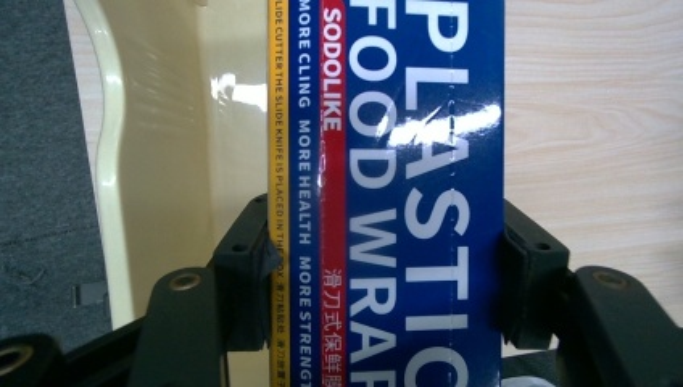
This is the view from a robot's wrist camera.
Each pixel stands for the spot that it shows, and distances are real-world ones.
Calculate the distance from pixel column 314, row 358 to pixel column 189, row 139. approx. 23.2 cm
Estimate the distance between the camera and pixel column 653, row 212. approx. 39.2 cm
How far is pixel column 314, row 358 from where the picture was taken? approx. 8.0 cm
depth of pixel column 426, row 371 approx. 8.1 cm
For pixel column 445, row 224 and pixel column 232, row 158, which is farther from the camera? pixel column 232, row 158
